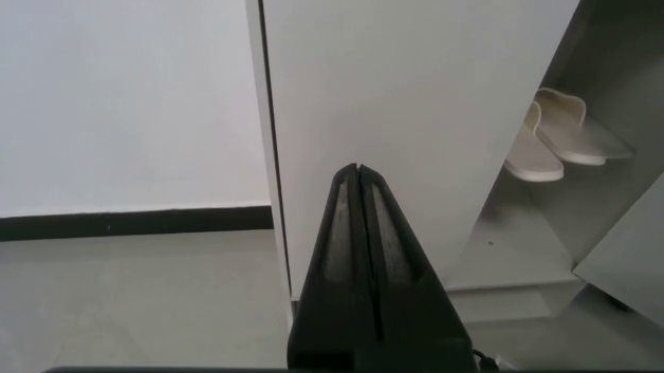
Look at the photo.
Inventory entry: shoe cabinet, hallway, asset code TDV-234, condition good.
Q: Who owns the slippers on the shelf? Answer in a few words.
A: Can't tell from the photo.
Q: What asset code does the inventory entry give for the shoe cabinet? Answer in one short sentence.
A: The asset code is TDV-234.
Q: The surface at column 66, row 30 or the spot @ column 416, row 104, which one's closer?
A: The spot @ column 416, row 104
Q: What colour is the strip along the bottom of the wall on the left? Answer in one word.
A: Black
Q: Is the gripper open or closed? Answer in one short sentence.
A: The gripper is closed.
